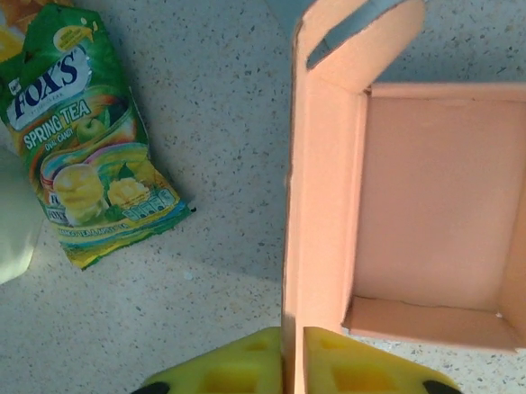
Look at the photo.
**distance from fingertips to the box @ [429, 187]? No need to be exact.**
17 cm

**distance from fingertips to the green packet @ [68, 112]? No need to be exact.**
24 cm

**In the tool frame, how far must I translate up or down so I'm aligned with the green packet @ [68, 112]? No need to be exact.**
up: 3 cm

